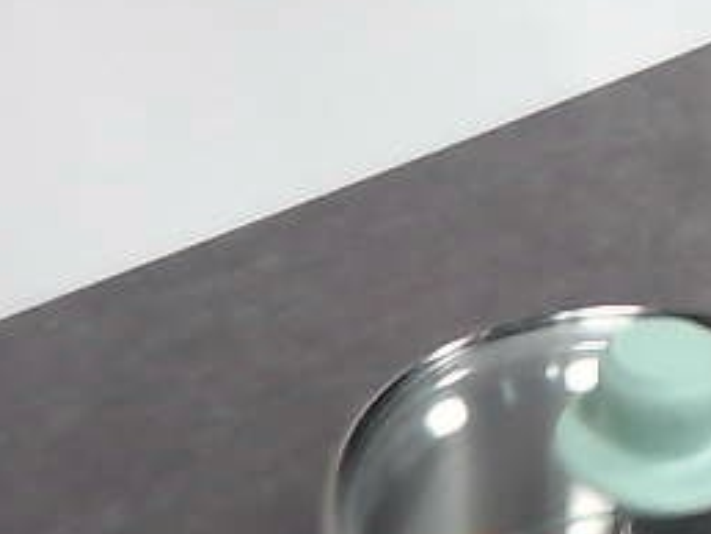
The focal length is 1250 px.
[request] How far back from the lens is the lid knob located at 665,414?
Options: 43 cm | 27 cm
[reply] 27 cm
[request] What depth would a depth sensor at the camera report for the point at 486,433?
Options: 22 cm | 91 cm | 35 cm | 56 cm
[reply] 35 cm
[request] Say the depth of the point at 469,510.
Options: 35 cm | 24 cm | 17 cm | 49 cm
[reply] 35 cm
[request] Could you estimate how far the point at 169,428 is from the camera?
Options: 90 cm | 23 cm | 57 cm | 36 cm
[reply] 57 cm
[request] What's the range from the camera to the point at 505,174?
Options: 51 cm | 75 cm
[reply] 75 cm
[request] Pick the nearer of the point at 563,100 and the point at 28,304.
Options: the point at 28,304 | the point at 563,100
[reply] the point at 28,304
